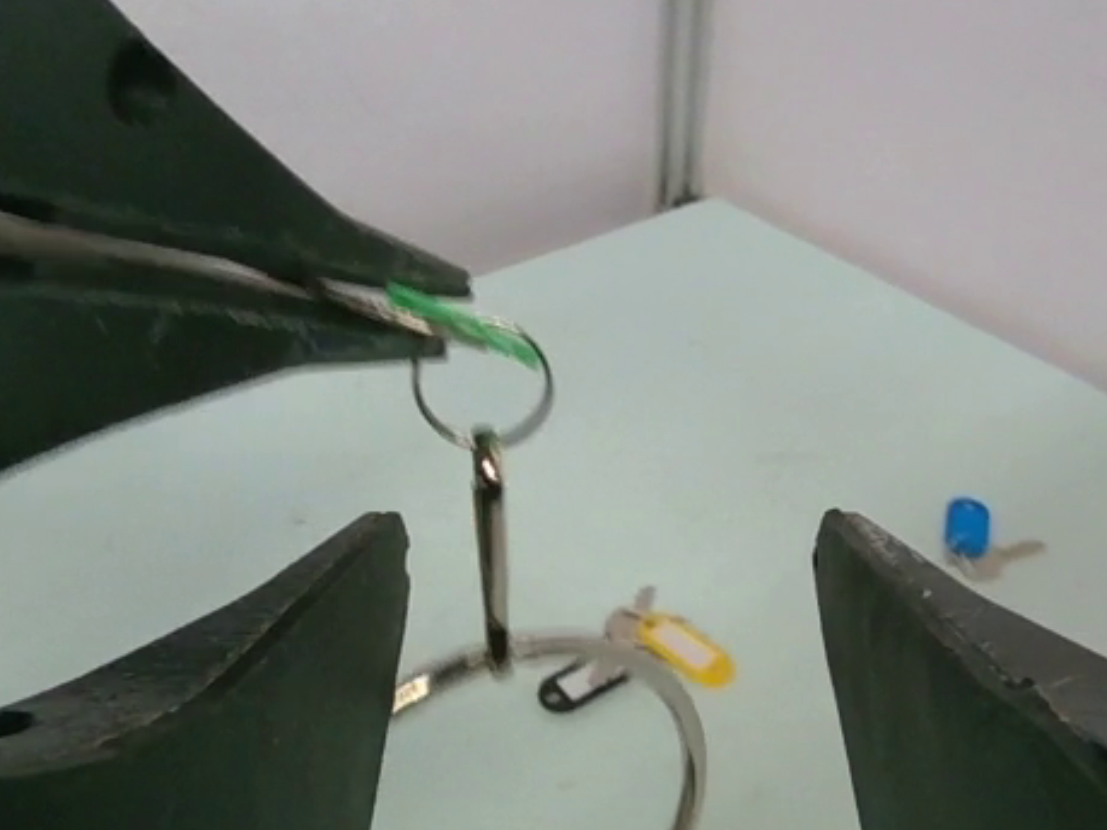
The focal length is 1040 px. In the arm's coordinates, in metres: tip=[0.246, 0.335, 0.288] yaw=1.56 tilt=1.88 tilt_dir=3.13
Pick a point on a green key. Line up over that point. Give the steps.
Green key: at (452, 319)
Spot straight below the gripper: below the picture
Offset right in the picture ≈ -0.022 m
Offset up in the picture ≈ 0.014 m
Picture right, in the arm's axes = (cos(yaw), sin(yaw)) = (cos(1.56), sin(1.56)) = (0.011, 1.000)
Picture up, in the arm's axes = (-sin(yaw), cos(yaw)) = (-1.000, 0.011)
Move = offset right × picture right + offset up × picture up = -0.022 × (0.011, 1.000) + 0.014 × (-1.000, 0.011) = (-0.014, -0.022) m
Goal = tip + move = (0.246, 0.335) + (-0.014, -0.022) = (0.232, 0.313) m
Distance to move = √((-0.014)² + (-0.022)²) = 0.026 m
Lined up already (within 0.02 m)? 0.026 ≥ 0.02, so no
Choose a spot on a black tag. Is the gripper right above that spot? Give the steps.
Black tag: at (572, 684)
Spot straight below the gripper: below the picture
Offset right in the picture ≈ -0.020 m
Offset up in the picture ≈ 0.209 m
Picture right, in the arm's axes = (cos(yaw), sin(yaw)) = (cos(1.56), sin(1.56)) = (0.011, 1.000)
Picture up, in the arm's axes = (-sin(yaw), cos(yaw)) = (-1.000, 0.011)
Move = offset right × picture right + offset up × picture up = -0.020 × (0.011, 1.000) + 0.209 × (-1.000, 0.011) = (-0.209, -0.018) m
Goal = tip + move = (0.246, 0.335) + (-0.209, -0.018) = (0.037, 0.317) m
Distance to move = √((-0.209)² + (-0.018)²) = 0.210 m
Lined up (within 0.02 m)? 0.210 ≥ 0.02, so no
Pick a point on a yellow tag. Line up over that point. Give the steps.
Yellow tag: at (681, 647)
Spot straight below the gripper: below the picture
Offset right in the picture ≈ 0.030 m
Offset up in the picture ≈ 0.228 m
Picture right, in the arm's axes = (cos(yaw), sin(yaw)) = (cos(1.56), sin(1.56)) = (0.011, 1.000)
Picture up, in the arm's axes = (-sin(yaw), cos(yaw)) = (-1.000, 0.011)
Move = offset right × picture right + offset up × picture up = 0.030 × (0.011, 1.000) + 0.228 × (-1.000, 0.011) = (-0.228, 0.033) m
Goal = tip + move = (0.246, 0.335) + (-0.228, 0.033) = (0.018, 0.368) m
Distance to move = √((-0.228)² + 0.033²) = 0.230 m
Lined up already (within 0.02 m)? 0.230 ≥ 0.02, so no
